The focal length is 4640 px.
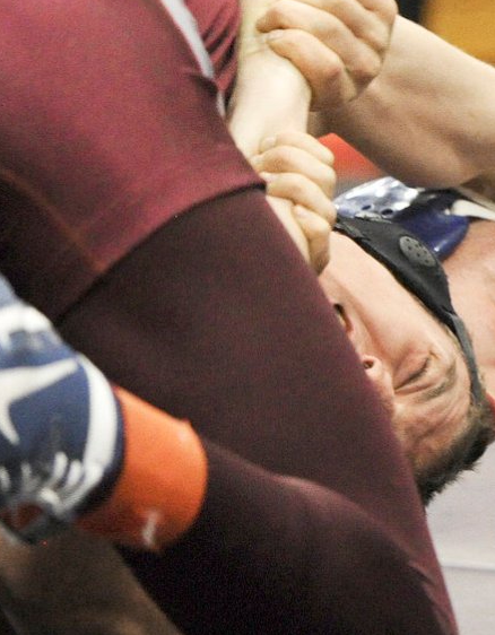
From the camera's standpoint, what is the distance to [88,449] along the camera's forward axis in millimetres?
2620

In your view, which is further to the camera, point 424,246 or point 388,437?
point 424,246

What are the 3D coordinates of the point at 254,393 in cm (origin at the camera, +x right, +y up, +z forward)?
(0, -5, 307)

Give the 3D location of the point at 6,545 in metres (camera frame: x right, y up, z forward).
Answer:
(-0.19, -0.18, 3.69)

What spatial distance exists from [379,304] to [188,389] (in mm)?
1053

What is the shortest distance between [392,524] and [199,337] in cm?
21

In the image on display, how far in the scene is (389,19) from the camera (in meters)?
3.86

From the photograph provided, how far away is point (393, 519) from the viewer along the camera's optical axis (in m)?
3.15

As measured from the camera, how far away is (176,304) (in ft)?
9.94

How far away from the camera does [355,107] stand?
4.09 meters

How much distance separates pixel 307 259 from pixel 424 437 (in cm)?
59

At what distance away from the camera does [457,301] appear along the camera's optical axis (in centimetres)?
434

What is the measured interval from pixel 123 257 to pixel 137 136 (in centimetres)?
8

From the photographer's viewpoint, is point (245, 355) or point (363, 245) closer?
point (245, 355)

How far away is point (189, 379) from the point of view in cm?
306

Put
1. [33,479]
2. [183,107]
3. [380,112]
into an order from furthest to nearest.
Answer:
[380,112]
[183,107]
[33,479]

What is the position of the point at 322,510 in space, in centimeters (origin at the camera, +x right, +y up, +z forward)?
(5, -12, 299)

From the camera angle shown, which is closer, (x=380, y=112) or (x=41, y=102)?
(x=41, y=102)

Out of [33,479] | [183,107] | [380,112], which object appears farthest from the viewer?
[380,112]

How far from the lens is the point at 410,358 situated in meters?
4.09

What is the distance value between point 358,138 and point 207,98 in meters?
0.98

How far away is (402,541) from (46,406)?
0.62 meters

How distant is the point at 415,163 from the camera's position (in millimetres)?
4206
